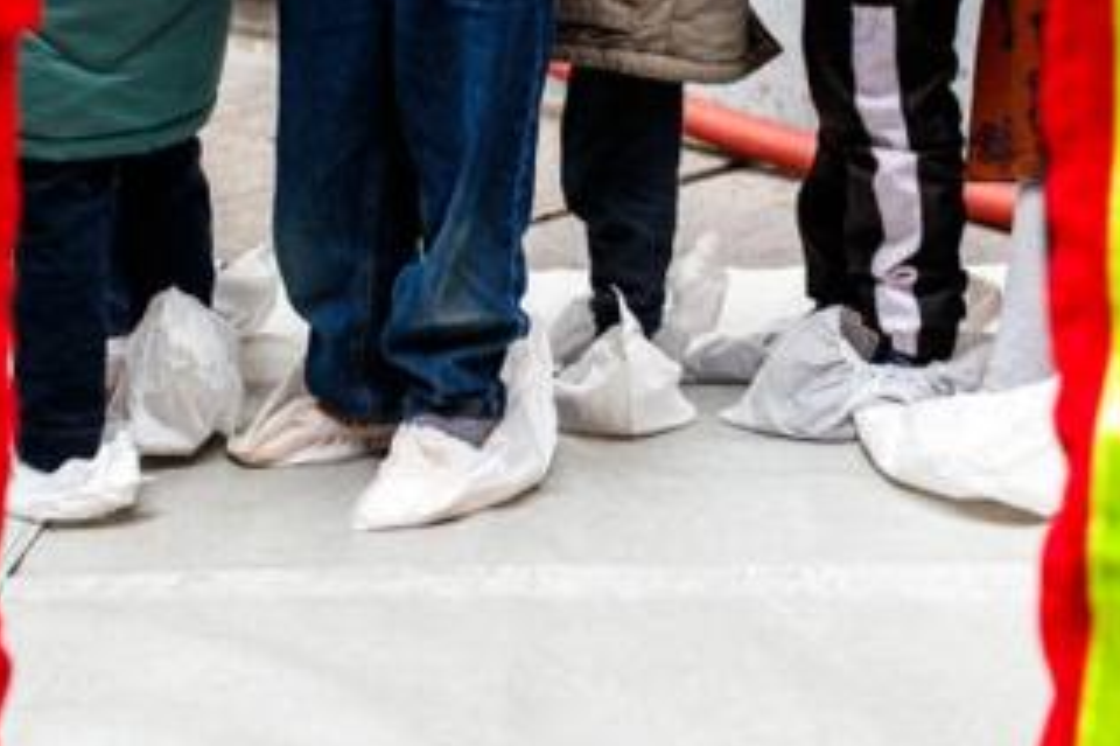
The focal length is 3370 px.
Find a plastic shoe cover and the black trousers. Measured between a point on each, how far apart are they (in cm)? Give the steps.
Plastic shoe cover: pixel (824, 383), depth ≈ 365.1 cm
Black trousers: pixel (890, 68), depth ≈ 366.8 cm
Difference across the image ≈ 35.0 cm
Depth difference = 366.8 - 365.1 = 1.7 cm
Total distance = sqrt(difference across the image^2 + depth difference^2) = sqrt(35.0^2 + 1.7^2) = 35.0 cm
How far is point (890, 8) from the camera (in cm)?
365.9
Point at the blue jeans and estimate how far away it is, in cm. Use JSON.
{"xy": [407, 127], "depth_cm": 353.0}
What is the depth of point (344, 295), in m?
3.585
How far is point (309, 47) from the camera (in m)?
3.525
